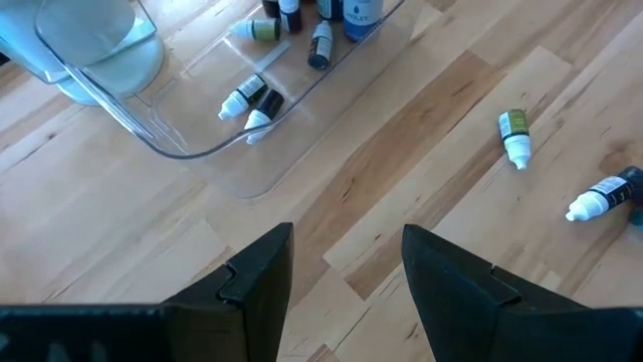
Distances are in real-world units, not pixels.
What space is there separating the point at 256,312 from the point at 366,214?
200 mm

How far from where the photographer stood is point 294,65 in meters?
0.311

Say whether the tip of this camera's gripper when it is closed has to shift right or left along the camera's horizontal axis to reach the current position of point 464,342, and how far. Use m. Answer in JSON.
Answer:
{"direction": "right", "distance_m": 0.021}

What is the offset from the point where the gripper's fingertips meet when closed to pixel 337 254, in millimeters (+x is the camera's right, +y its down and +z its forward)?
(0, 35, 140)

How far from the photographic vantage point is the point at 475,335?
0.217ft

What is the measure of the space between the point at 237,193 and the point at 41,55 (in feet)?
0.600

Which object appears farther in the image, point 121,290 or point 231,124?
point 231,124

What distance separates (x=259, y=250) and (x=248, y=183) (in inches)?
7.77

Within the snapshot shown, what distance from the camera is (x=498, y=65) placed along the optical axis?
11.89 inches

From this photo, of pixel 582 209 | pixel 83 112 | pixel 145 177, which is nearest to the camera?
pixel 582 209

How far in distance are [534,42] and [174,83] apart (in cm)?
34.8

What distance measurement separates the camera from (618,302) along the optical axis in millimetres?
230

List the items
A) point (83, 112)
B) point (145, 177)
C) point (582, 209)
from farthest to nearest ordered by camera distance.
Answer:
1. point (83, 112)
2. point (145, 177)
3. point (582, 209)

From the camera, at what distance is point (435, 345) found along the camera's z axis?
0.083m

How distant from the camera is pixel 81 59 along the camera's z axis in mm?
256

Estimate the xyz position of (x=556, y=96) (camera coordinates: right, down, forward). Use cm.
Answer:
(20.8, -7.9, 28.9)

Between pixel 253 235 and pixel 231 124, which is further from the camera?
pixel 231 124

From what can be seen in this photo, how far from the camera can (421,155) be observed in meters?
0.274

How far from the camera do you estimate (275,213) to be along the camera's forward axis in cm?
26.2

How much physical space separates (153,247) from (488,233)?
263 millimetres

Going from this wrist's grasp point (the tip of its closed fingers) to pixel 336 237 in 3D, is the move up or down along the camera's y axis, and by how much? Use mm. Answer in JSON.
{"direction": "down", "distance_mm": 23}

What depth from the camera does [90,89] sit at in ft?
0.932

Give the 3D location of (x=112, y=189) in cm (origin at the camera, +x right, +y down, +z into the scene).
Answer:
(-18.0, 0.5, 27.4)

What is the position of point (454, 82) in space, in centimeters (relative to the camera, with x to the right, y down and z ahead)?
(12.0, -9.3, 29.7)

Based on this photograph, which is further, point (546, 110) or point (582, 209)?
point (546, 110)

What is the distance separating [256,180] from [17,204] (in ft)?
0.667

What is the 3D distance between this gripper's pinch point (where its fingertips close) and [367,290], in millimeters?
145
